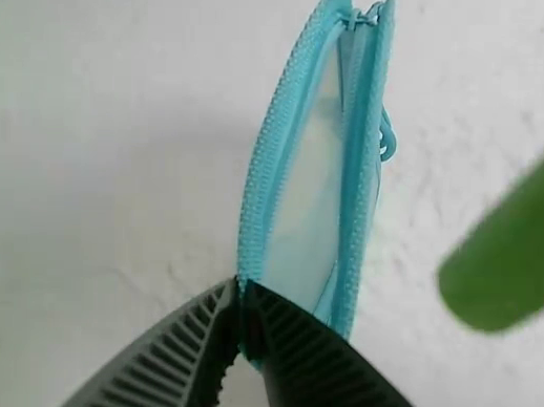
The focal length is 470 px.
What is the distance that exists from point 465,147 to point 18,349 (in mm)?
328

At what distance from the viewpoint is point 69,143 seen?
33.8 centimetres

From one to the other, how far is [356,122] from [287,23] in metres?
0.198

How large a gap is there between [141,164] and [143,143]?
0.015 meters

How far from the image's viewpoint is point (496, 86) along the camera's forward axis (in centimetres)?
30.6

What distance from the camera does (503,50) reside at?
308 mm

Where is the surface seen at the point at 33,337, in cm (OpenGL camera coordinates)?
(-16.4, -9.2, -32.6)

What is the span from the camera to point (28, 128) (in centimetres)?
34.3

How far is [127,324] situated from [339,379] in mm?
259

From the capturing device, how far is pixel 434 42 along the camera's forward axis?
31.5 cm

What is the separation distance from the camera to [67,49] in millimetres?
346

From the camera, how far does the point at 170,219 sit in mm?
324

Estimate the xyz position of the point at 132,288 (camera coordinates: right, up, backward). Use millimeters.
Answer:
(-94, -58, -321)

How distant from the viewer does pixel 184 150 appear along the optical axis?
32.7cm

